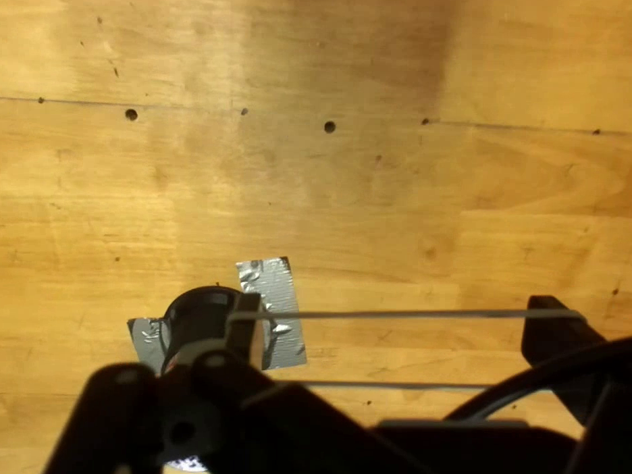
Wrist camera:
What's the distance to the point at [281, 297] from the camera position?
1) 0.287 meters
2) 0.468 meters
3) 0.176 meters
2) 0.468 meters

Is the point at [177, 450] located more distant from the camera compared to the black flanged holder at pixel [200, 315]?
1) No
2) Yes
1) No

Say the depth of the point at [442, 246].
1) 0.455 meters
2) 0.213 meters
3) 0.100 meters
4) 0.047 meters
1) 0.455 meters

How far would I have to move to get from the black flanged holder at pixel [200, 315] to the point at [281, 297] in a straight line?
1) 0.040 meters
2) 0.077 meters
2) 0.077 meters

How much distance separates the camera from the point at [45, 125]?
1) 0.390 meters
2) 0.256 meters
1) 0.390 meters

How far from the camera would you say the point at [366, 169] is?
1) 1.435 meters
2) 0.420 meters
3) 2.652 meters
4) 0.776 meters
2) 0.420 meters

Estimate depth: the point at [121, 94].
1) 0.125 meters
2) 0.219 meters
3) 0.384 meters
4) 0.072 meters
3) 0.384 meters

